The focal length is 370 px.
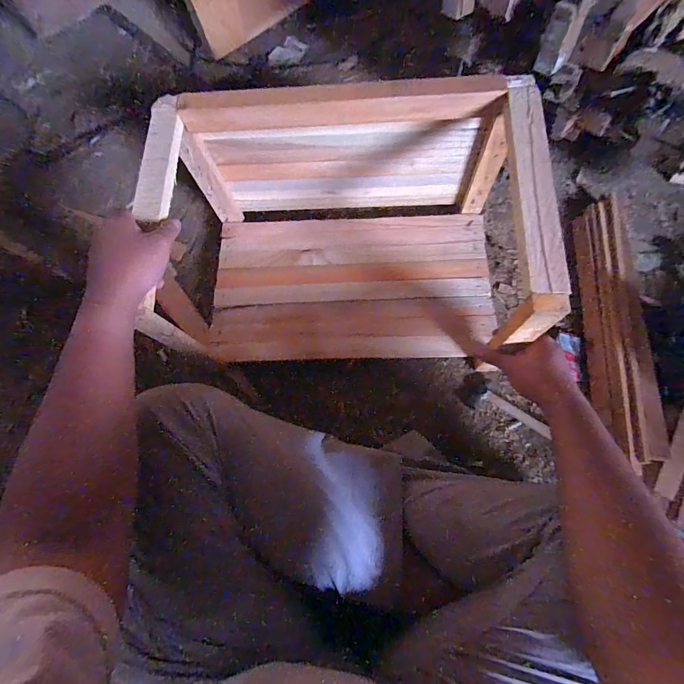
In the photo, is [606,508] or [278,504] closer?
[606,508]

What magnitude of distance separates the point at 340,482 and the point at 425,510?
114 mm

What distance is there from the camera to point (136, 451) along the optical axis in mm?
365

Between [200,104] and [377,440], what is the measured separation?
1.801ft

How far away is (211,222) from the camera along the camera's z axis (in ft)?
2.544

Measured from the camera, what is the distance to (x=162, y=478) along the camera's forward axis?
374 millimetres

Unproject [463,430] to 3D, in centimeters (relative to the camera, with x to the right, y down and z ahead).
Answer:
(20.8, 15.0, 63.6)

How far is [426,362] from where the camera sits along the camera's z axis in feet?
2.218

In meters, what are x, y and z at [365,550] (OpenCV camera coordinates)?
(0.028, 0.251, 0.449)

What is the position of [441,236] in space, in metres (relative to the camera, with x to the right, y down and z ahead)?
(0.189, -0.202, 0.713)

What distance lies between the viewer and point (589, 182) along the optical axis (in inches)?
30.26

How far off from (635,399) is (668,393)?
0.048 metres

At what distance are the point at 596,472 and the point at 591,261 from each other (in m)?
0.459

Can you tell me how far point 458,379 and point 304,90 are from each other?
1.655 ft

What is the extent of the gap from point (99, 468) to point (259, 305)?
0.414 meters

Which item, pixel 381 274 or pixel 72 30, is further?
pixel 72 30

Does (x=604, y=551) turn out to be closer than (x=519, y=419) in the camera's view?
Yes

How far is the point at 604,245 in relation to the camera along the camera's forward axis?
69.5cm

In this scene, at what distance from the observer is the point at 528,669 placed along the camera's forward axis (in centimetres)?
34.7

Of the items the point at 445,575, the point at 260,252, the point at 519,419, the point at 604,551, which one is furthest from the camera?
the point at 260,252

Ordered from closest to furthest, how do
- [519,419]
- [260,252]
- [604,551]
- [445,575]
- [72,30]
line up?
[604,551] < [445,575] < [519,419] < [260,252] < [72,30]

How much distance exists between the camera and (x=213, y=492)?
0.405 meters

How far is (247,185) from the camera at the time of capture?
2.305 ft
